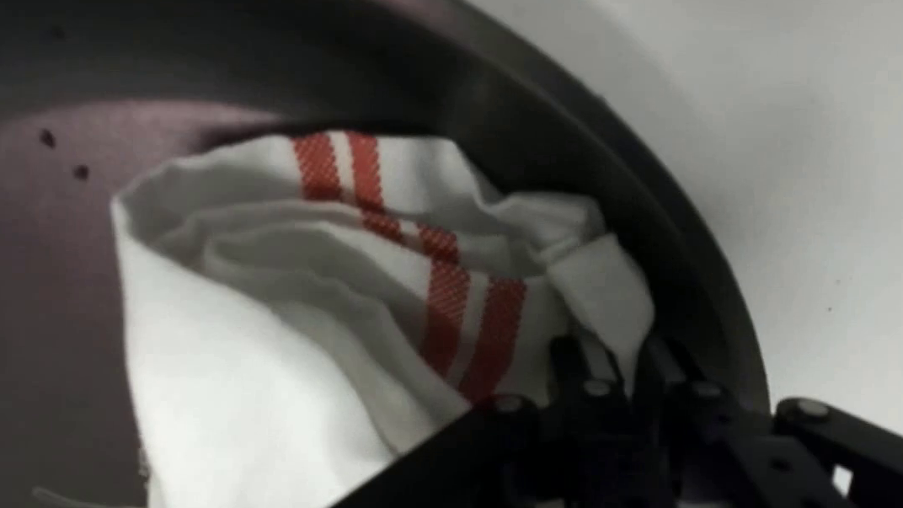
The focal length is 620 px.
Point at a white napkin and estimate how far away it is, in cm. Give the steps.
Pixel: (352, 290)
Endpoints: (130, 382), (652, 319)
Apparent size = sqrt((652 - 130)**2 + (382 - 319)**2) = 526 px
True size ~ 13.0 cm
Depth = focal length * true size / apparent size = 620 * 13.0 / 526 = 15.3 cm
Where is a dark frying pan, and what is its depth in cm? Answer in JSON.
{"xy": [116, 79], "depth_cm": 15.2}
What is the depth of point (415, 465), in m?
0.104
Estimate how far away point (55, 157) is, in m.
0.159
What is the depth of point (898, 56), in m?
0.181
